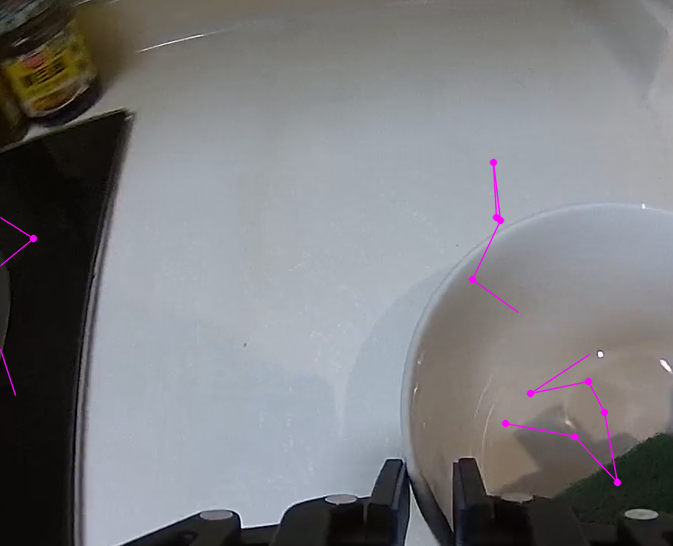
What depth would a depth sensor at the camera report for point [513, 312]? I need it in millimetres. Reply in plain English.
I'd estimate 176 mm.

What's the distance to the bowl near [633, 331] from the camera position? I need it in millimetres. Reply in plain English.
About 187 mm from the camera.

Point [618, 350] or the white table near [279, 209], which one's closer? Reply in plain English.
Point [618, 350] is the nearer one.

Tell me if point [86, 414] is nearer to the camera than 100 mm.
no

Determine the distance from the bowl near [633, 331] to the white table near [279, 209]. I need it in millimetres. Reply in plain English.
About 188 mm apart.

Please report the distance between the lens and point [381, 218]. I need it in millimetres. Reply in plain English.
Somewhere near 292 mm.

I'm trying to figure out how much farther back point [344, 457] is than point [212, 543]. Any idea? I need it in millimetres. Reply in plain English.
Something like 140 mm.

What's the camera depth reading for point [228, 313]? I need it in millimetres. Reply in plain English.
I'd estimate 269 mm.

